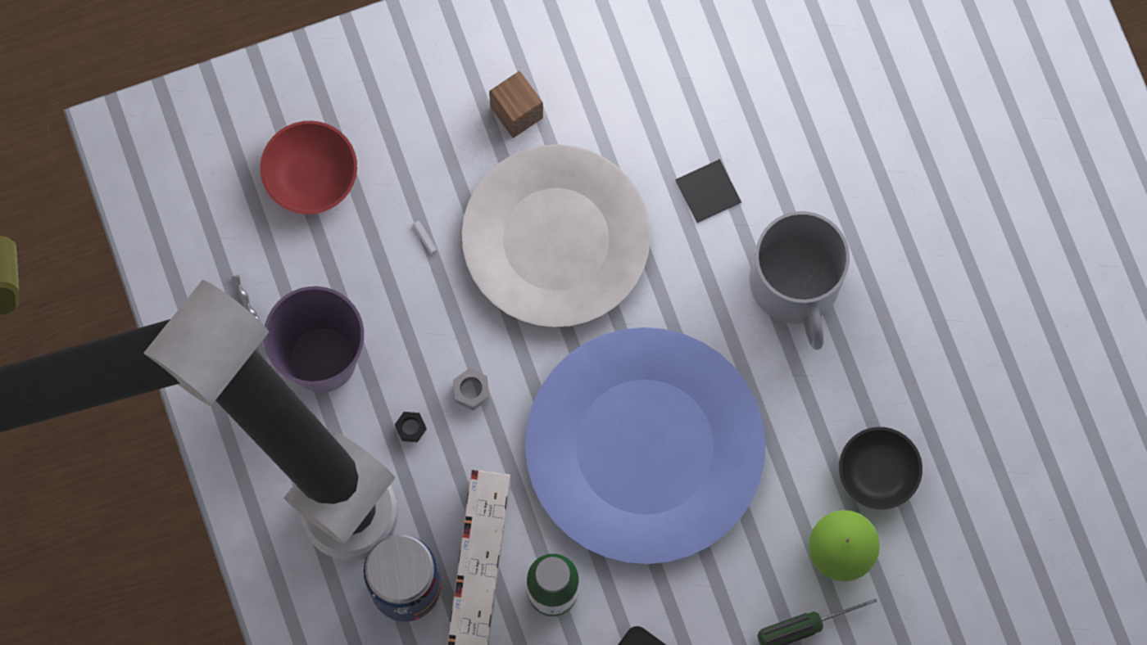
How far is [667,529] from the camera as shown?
2765mm

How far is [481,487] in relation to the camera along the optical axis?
273.4 cm

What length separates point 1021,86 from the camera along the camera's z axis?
2.87 metres

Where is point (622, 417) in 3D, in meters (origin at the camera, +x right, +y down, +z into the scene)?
(0.045, 0.088, 2.794)

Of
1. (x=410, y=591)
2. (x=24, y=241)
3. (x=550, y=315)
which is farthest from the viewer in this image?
(x=24, y=241)

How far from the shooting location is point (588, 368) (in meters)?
2.80

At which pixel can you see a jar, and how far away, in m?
(402,578), 2.636 m

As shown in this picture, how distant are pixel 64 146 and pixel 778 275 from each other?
3.797 ft

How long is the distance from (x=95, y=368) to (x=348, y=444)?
324 mm

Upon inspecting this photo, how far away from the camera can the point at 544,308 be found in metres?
2.81

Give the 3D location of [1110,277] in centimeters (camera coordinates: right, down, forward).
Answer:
(50.7, -4.2, 283.0)

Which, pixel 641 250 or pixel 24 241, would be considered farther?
pixel 24 241

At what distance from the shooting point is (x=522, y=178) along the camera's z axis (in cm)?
283.6

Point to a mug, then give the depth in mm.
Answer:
(800, 270), 2826 mm

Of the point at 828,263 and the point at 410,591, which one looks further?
the point at 828,263

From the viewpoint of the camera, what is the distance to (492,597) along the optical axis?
2.71m

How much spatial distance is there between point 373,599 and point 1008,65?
2.610 feet

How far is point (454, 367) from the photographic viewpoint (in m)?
2.81

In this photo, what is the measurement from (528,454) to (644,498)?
4.50 inches
